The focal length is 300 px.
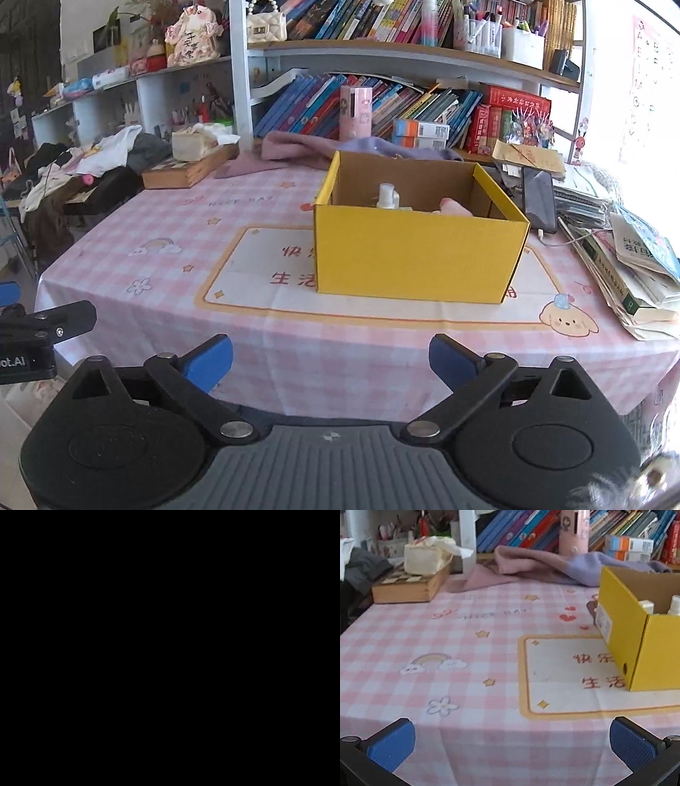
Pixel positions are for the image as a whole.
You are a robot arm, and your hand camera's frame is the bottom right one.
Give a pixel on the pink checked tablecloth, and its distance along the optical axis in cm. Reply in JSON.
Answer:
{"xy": [448, 651], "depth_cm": 49.0}

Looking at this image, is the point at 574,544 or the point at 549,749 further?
the point at 574,544

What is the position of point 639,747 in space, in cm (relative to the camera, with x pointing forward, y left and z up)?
(10.2, -4.9, -3.8)

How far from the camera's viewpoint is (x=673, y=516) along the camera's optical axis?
803 millimetres

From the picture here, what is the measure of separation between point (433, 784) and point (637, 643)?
0.353 metres

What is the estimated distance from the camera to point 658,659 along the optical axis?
1.200ft

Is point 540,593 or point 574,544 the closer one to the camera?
point 540,593

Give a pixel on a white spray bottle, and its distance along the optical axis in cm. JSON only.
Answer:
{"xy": [675, 605], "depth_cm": 38.6}

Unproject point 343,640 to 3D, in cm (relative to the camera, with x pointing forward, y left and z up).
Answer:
(53.0, 32.7, 1.4)

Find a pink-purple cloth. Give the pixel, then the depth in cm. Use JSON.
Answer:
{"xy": [536, 566], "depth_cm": 76.9}

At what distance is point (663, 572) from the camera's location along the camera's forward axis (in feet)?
2.496

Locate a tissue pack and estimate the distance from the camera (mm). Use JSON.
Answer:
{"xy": [425, 559], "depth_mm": 673}

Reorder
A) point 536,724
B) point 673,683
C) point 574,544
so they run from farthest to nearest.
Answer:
point 574,544 → point 673,683 → point 536,724

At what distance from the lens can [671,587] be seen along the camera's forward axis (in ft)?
1.731

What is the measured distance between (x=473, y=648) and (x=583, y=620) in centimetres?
23.2

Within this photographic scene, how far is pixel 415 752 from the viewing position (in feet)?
1.211

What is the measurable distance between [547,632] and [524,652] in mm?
79

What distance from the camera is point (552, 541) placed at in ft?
2.868

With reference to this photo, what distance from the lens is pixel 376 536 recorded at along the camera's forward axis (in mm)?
984

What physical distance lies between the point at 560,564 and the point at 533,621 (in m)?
0.240

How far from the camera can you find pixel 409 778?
406mm
